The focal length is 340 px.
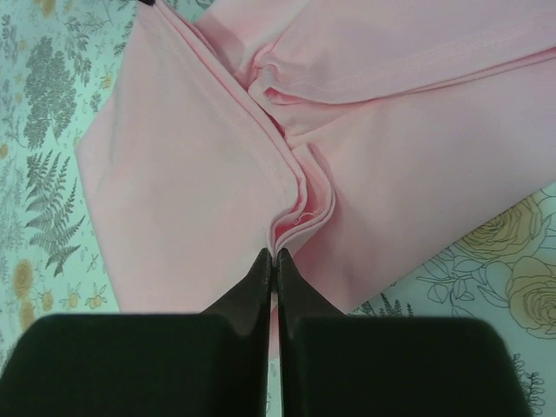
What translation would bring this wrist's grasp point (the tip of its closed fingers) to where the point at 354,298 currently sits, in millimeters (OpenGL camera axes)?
(43, -27, -34)

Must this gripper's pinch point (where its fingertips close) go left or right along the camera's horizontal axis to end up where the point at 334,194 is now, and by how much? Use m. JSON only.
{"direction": "right", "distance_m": 0.033}

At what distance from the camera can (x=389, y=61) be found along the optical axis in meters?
0.184

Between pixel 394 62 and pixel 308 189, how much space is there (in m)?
0.083

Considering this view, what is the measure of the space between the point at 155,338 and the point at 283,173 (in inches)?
6.86

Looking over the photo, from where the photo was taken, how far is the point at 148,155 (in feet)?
0.876

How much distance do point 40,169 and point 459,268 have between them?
16.19 inches

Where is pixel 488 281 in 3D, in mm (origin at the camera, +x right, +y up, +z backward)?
(96, -32, -154)

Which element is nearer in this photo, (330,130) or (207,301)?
(330,130)

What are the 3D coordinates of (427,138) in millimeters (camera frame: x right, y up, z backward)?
(76, 38, -173)

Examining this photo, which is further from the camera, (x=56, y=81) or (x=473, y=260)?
(x=56, y=81)

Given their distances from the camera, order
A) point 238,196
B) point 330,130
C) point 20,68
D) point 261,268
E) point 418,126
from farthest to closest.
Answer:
point 20,68, point 238,196, point 330,130, point 418,126, point 261,268

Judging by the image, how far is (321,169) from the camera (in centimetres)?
19.2

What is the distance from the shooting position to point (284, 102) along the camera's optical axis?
8.06 inches

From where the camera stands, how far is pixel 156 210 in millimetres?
259

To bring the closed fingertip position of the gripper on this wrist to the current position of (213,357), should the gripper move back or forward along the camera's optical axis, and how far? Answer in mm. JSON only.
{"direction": "back", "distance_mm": 115}

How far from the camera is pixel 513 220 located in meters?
0.152

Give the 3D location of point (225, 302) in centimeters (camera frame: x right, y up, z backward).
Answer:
(-1.3, -2.3, -8.7)

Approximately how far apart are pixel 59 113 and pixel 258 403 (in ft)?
1.323

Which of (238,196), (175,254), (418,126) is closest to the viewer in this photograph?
(418,126)

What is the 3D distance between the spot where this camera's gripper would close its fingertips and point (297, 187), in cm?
5.9

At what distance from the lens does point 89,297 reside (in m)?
0.297

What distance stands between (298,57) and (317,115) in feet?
0.138

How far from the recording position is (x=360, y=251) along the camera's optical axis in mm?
183

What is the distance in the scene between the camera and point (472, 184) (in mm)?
162

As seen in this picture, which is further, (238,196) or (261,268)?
(238,196)

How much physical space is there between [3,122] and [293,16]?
1.390ft
